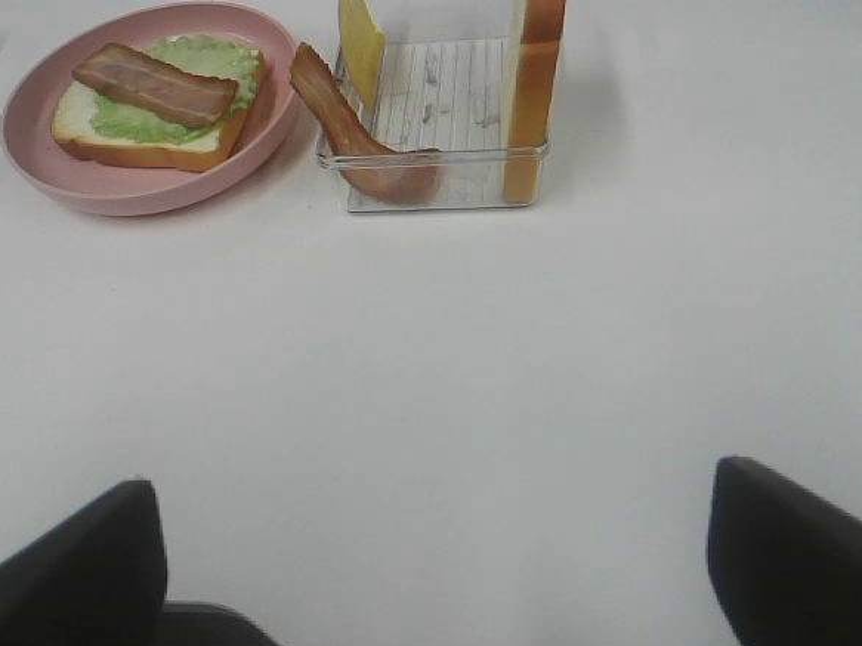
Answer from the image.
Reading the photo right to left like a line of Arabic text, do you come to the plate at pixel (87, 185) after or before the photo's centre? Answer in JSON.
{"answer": "after"}
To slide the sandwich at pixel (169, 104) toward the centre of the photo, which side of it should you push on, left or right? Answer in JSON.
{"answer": "left"}
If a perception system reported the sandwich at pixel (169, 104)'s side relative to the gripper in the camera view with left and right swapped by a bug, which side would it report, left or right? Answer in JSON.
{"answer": "right"}
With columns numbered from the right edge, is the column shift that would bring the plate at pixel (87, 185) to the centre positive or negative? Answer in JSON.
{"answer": "negative"}
